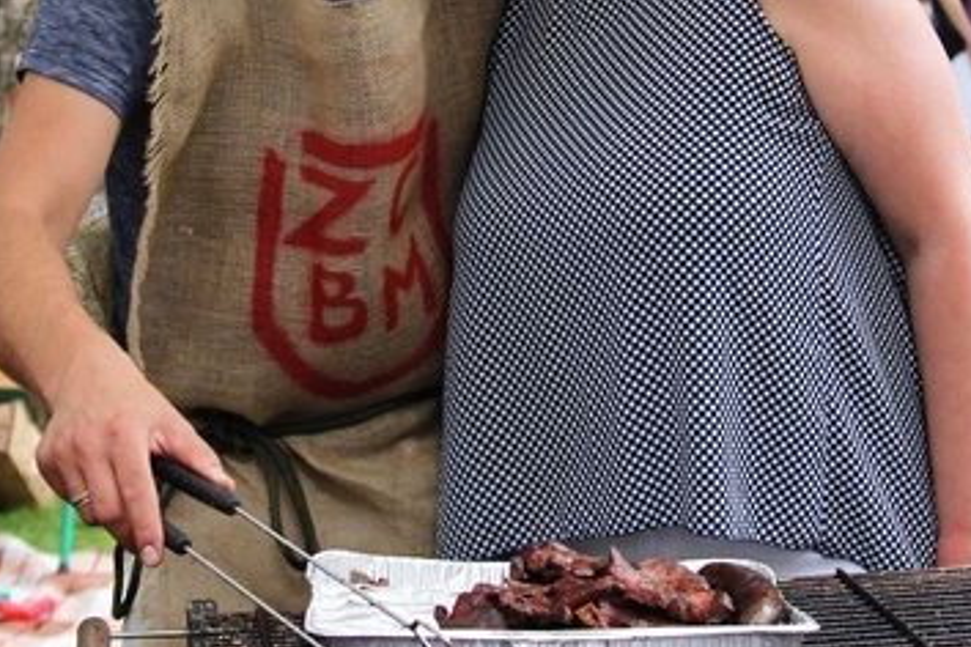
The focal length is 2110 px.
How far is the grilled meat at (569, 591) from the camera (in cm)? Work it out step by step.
Opposite edges: (437, 612), (738, 612)
True size ≈ 30.9 cm
Size in pixels = 738 - 437 = 301 px
Depth = focal length * true size / size in pixels = 2110 * 30.9 / 301 = 216.6 cm
